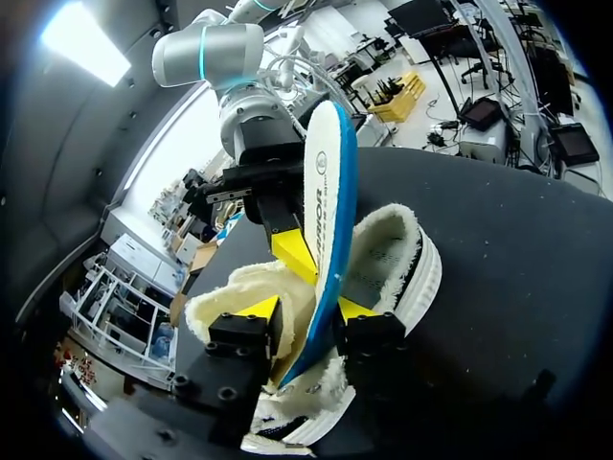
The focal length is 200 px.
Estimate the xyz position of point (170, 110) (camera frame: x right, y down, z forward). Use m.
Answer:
(-2.967, -2.466, 3.105)

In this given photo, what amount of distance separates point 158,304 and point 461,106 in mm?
4842

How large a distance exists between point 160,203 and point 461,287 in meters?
5.267

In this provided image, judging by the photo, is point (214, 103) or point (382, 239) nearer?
point (382, 239)

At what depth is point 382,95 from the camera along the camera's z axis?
5.711ft

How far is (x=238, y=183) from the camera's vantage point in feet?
0.523

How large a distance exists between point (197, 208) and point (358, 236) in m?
3.261

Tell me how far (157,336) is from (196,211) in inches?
83.62

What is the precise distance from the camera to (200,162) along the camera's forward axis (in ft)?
13.045

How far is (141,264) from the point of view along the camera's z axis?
291.7cm

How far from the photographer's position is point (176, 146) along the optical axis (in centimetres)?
361.3

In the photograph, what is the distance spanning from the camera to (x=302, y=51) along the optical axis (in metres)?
1.075

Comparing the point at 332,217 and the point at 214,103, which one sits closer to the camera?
the point at 332,217

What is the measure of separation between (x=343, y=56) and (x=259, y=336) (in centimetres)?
640.2

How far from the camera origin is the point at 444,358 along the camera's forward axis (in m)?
0.088

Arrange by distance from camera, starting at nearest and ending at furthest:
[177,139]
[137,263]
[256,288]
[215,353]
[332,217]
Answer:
[215,353], [332,217], [256,288], [137,263], [177,139]

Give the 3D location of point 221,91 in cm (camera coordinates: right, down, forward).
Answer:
(-12.7, -19.5, 23.0)

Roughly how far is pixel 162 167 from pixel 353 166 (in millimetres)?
5067

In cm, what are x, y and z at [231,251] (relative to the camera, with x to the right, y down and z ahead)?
(-19.9, 6.9, 49.4)

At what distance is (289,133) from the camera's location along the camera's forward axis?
7.26 inches

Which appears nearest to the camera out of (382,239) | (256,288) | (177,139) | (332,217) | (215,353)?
(215,353)

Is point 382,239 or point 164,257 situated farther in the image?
point 164,257

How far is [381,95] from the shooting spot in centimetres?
175.0
